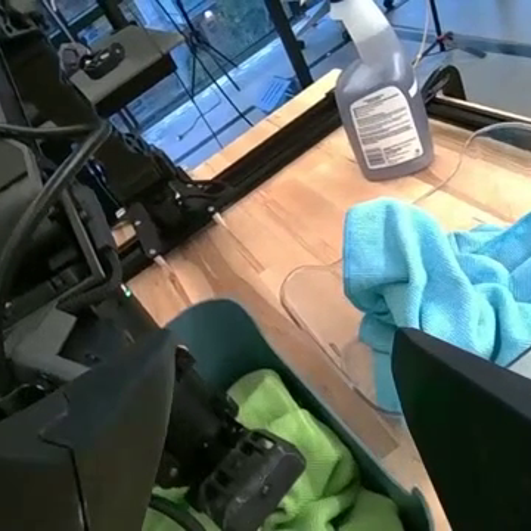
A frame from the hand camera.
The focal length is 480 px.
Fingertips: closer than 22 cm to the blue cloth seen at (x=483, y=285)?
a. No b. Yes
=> a. No
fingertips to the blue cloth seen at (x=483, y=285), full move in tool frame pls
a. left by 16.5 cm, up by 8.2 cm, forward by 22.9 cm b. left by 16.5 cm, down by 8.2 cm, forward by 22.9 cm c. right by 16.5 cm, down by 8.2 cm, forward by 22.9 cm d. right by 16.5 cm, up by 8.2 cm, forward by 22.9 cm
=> c. right by 16.5 cm, down by 8.2 cm, forward by 22.9 cm
